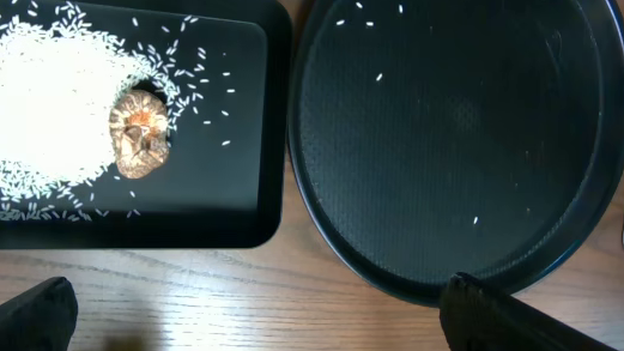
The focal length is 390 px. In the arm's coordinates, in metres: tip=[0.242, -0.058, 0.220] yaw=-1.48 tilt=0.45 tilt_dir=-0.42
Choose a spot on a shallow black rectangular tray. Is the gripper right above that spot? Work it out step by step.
Shallow black rectangular tray: at (210, 201)
Where the gripper would land: (193, 180)
Error right in the image ≈ 0.013 m
Error up in the image ≈ -0.018 m
Image right, in the arm's axes = (cos(yaw), sin(yaw)) = (cos(-1.48), sin(-1.48)) = (0.091, -0.996)
Image up, in the arm's axes = (-sin(yaw), cos(yaw)) = (0.996, 0.091)
Move = error right × image right + error up × image up = 0.013 × (0.091, -0.996) + (-0.018) × (0.996, 0.091) = (-0.017, -0.015) m
New position = tip + move = (0.242, -0.058) + (-0.017, -0.015) = (0.225, -0.073) m
Distance to move = √((-0.017)² + (-0.015)²) = 0.023 m
Lined up (within 0.02 m)? 0.023 ≥ 0.02, so no
